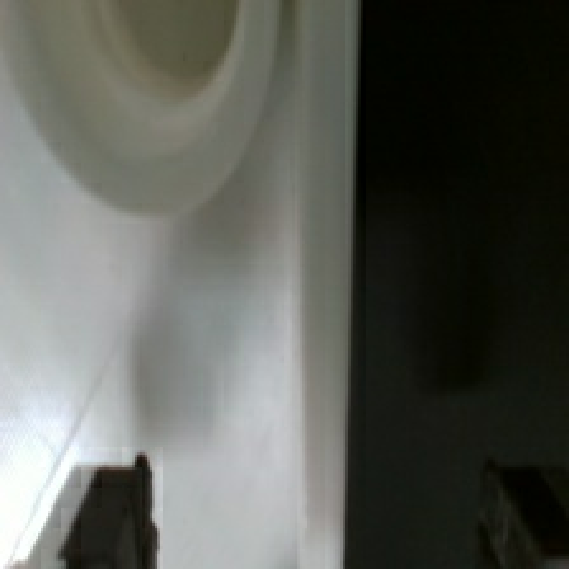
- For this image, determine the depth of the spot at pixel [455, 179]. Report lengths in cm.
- roughly 9.2 centimeters
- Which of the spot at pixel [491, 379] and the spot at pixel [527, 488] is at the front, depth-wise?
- the spot at pixel [527, 488]
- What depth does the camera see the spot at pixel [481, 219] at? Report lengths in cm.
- roughly 9.4 centimeters
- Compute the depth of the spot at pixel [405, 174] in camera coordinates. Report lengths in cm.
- roughly 9.1 centimeters
